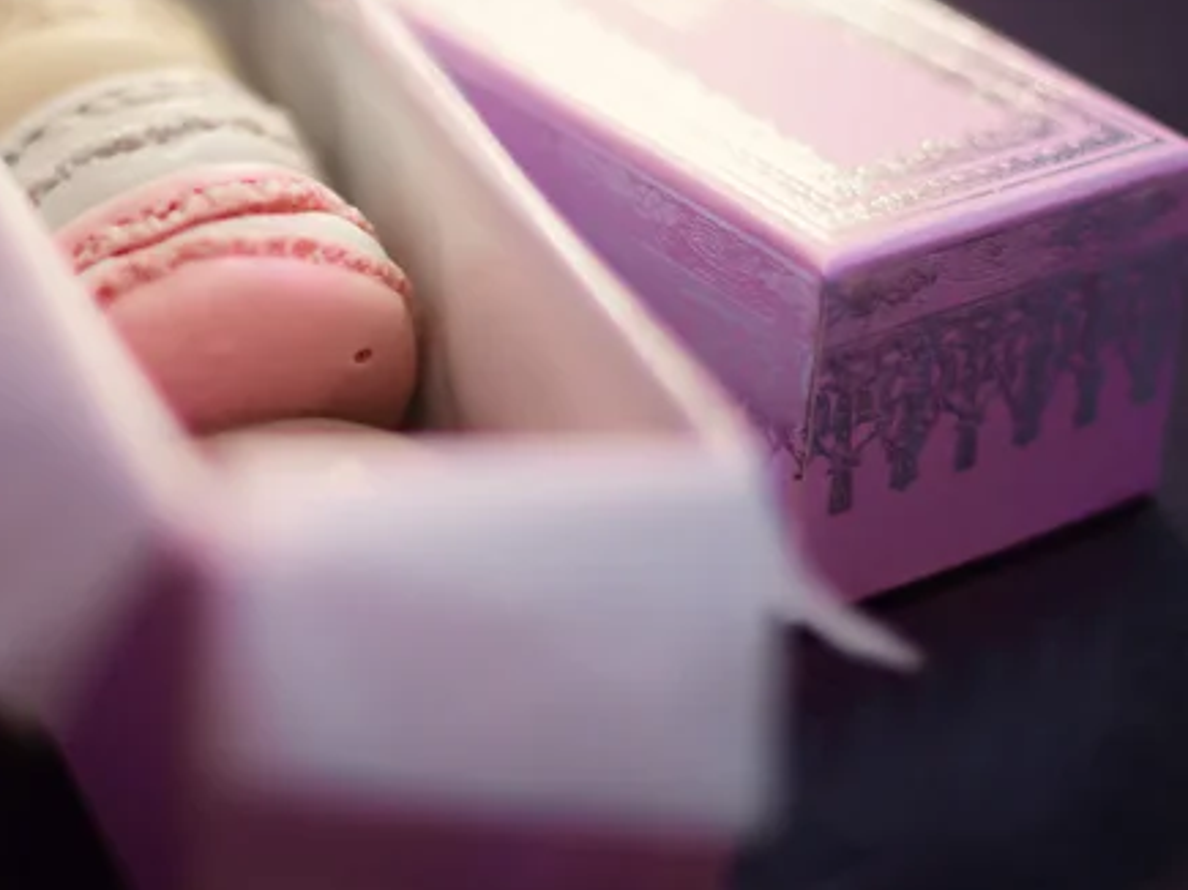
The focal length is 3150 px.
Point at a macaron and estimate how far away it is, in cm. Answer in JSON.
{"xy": [252, 298], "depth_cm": 42.1}
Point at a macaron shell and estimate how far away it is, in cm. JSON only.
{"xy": [146, 148], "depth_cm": 44.4}
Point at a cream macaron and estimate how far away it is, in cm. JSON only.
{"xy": [64, 36], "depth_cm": 47.7}
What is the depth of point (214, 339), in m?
0.421
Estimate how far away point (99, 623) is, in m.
0.361
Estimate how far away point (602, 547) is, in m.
0.354
